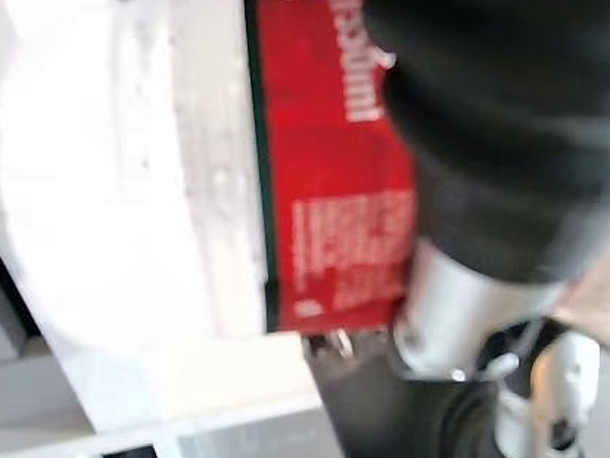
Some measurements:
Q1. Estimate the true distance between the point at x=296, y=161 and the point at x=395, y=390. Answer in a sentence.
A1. The actual distance between the point at x=296, y=161 and the point at x=395, y=390 is close to 12.1 cm.

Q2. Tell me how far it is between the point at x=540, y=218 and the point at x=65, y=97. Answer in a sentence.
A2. As the crow flies, the point at x=540, y=218 to the point at x=65, y=97 is 7.1 cm.

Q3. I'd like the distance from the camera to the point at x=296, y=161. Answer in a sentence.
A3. The point at x=296, y=161 appears at a camera distance of 7.2 cm.

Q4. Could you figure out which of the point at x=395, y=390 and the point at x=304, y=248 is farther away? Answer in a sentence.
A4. Between the point at x=304, y=248 and the point at x=395, y=390, the one that lies farther from the camera is the point at x=395, y=390.

